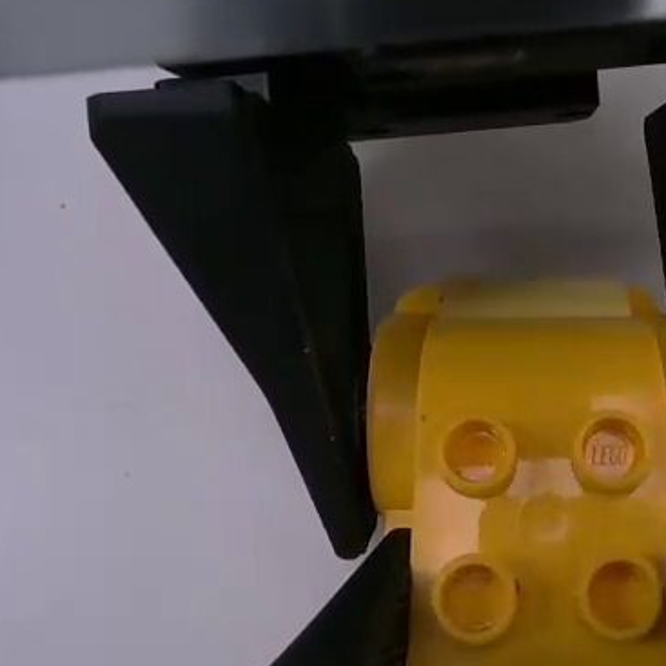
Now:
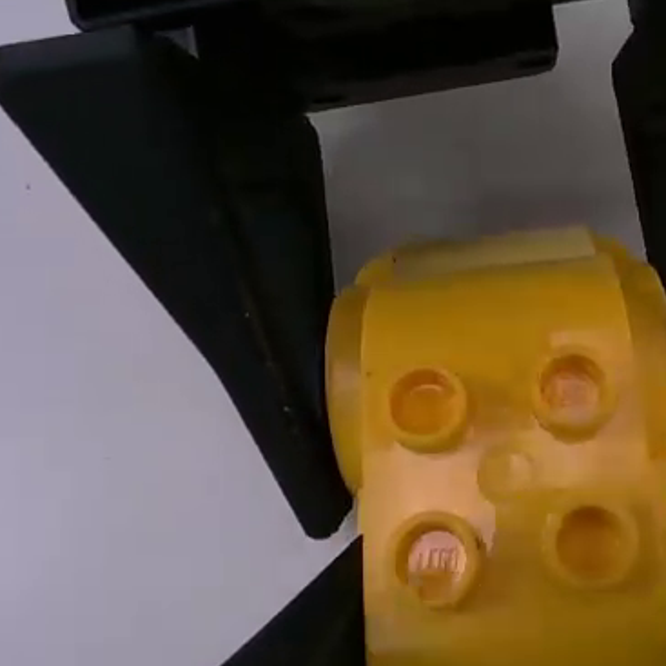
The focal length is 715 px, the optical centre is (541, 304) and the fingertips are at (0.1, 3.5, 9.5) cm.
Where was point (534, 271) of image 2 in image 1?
[576, 334]
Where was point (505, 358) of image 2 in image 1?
[551, 415]
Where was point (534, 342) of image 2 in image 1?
[579, 402]
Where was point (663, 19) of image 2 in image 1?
out of view
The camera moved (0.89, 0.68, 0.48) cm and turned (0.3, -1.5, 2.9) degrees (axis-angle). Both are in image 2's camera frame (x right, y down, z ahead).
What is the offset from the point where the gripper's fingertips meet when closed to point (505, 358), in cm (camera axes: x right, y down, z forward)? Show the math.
In image 1: (551, 415)
Lens distortion: small
Corrected for the turn = (551, 415) rotated by (-0.3, 1.5, -2.9) degrees = (575, 418)
Shift in x = 575 − 505 = 70 px
Pixels from centre = 575 − 541 = 34 px
Depth = (focal length × move right − pixels from centre × move ahead) ÷ shift = (715 × 0.89 − 34 × 0.48) ÷ 70 = (636.35 − 16.32) ÷ 70 = 620.03 ÷ 70 = 8.9 cm
Right of the camera = (x − centre x) × depth ÷ focal length = (505 − 541) × 8.9 ÷ 715 = -0.4 cm
Down from the camera = (y − centre y) × depth ÷ focal length = (358 − 304) × 8.9 ÷ 715 = 0.7 cm
Offset = (right, down, depth) − fingertips = (-0.4, 0.7, 8.9) − (0.1, 3.5, 9.5) = (-0.5, -2.8, -0.6) cm
If I closed now, would that point be between the fingertips? no
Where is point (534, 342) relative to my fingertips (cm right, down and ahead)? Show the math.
In image 1: (579, 402)
Lens distortion: small
Corrected for the turn = (579, 402) rotated by (-0.3, 1.5, -2.9) degrees = (603, 403)
Shift in x = 603 − 534 = 69 px
Pixels from centre = 603 − 541 = 62 px
Depth = (focal length × move right − pixels from centre × move ahead) ÷ shift = (715 × 0.89 − 62 × 0.48) ÷ 69 = (636.35 − 29.76) ÷ 69 = 606.59 ÷ 69 = 8.8 cm
Right of the camera = (x − centre x) × depth ÷ focal length = (534 − 541) × 8.8 ÷ 715 = -0.1 cm
Down from the camera = (y − centre y) × depth ÷ focal length = (342 − 304) × 8.8 ÷ 715 = 0.5 cm
Offset = (right, down, depth) − fingertips = (-0.1, 0.5, 8.8) − (0.1, 3.5, 9.5) = (-0.2, -3.0, -0.7) cm
If I closed now, would that point be between the fingertips? no
